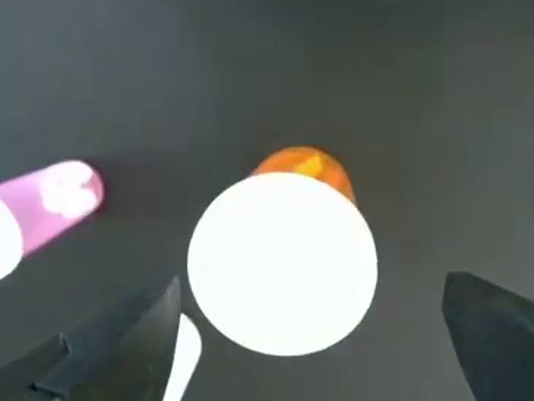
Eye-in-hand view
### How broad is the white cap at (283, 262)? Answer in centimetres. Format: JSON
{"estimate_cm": 4.1}

